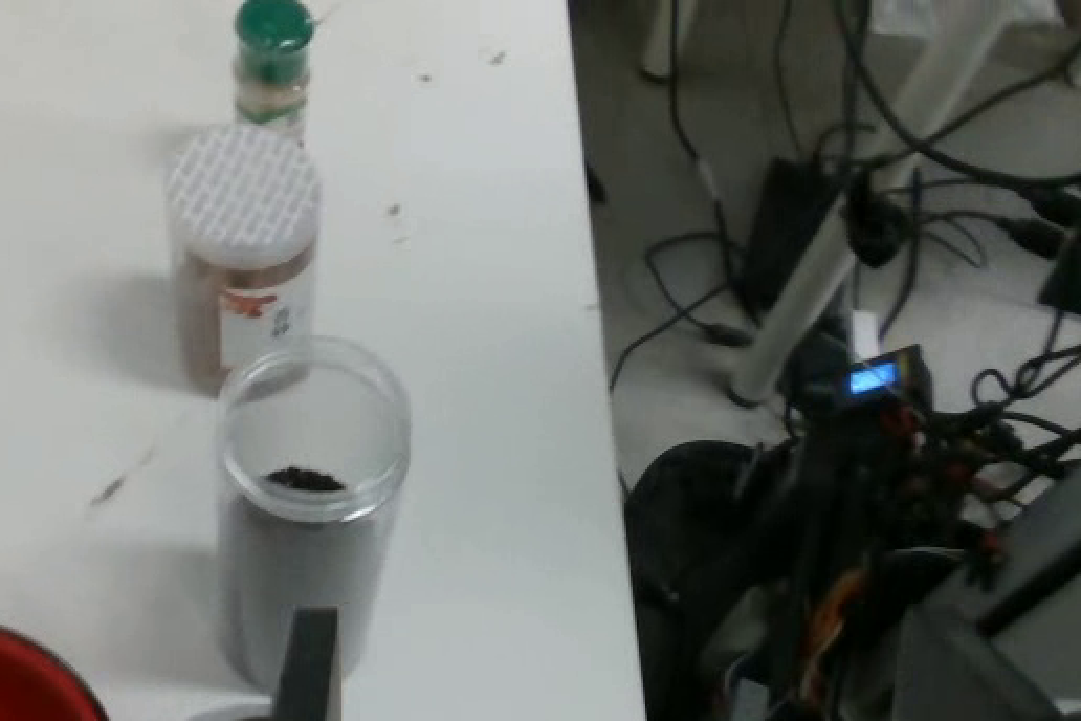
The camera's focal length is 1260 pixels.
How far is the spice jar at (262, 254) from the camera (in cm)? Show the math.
Real span ~ 6.1 cm
Edges: (173, 261), (315, 250)
Span in pixels = sqrt((315 - 173)**2 + (261 - 250)**2) = 142 px
Distance from the camera = focal length * real span / span in pixels = 1260 * 6.1 / 142 = 54.1 cm
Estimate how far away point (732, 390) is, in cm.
132.1
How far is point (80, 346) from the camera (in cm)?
61.5
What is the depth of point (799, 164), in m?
1.469
